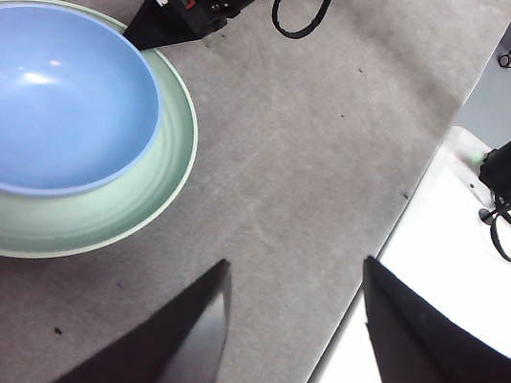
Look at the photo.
Suppose the image is mirrored so that its left and right trade places. Is the green plate at (130, 209) then on the right or left side?
=> Right.
Which way should a virtual pan shift the view, right or left, so that the green plate at (130, 209) drifts toward the edge?
=> Right.
